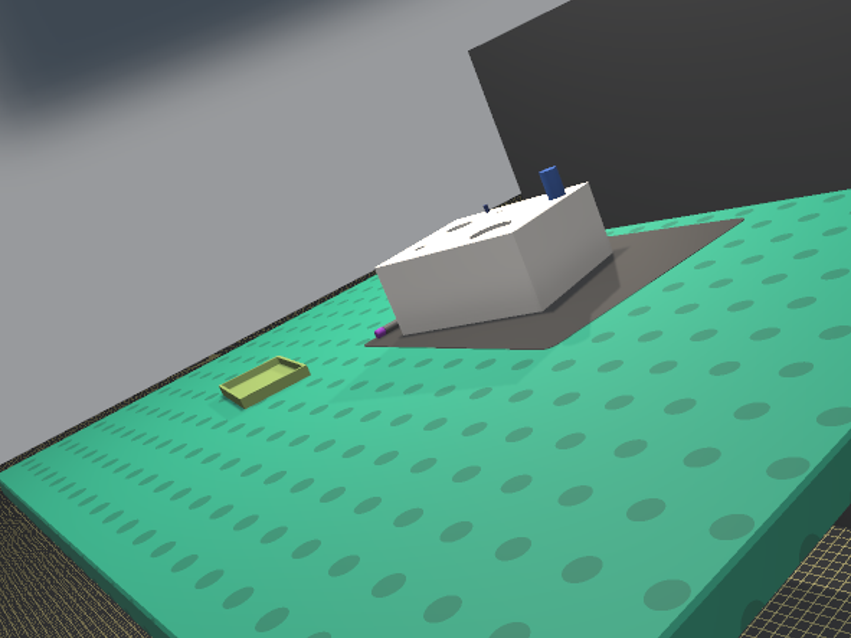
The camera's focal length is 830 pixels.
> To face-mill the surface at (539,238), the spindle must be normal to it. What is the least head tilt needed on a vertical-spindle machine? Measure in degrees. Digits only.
90
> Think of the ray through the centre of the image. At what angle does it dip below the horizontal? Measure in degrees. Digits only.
13
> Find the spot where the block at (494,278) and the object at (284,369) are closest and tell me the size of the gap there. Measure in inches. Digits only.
4.2
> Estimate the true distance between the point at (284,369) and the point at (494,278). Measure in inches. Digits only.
11.7
